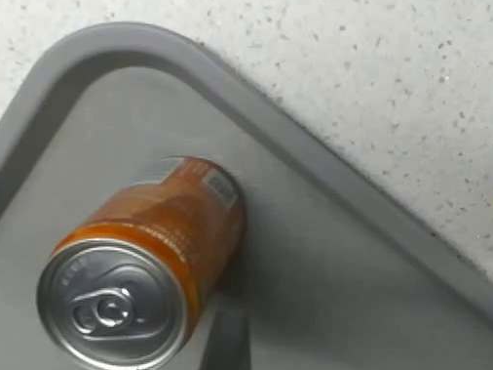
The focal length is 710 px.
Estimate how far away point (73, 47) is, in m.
0.30
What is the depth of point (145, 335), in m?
0.24
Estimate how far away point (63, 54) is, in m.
0.30
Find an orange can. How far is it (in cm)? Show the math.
Location: (133, 268)
Edges: (78, 227), (208, 294)
Apparent size = √((208 - 78)² + (294 - 227)²) = 146 px
True size ≈ 4.9 cm
Depth = focal length · true size / apparent size = 710 · 4.9 / 146 = 23.8 cm
